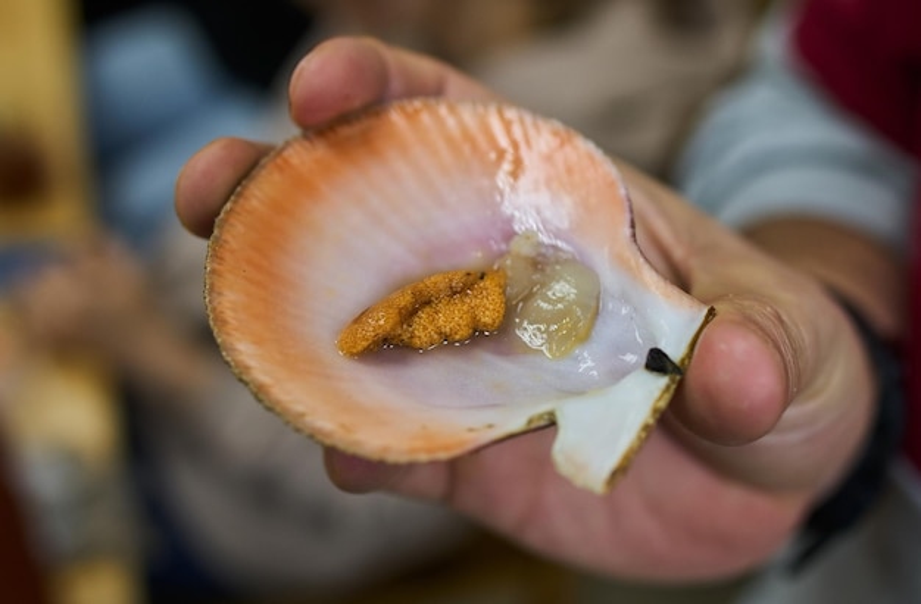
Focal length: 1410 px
**How much is the width of the open seashell?
(A) 88 mm
(B) 187 mm**
(A) 88 mm

**What depth would a depth sensor at the camera report for the open seashell?
(A) 272 mm
(B) 453 mm
(C) 755 mm
(D) 1259 mm**
(A) 272 mm

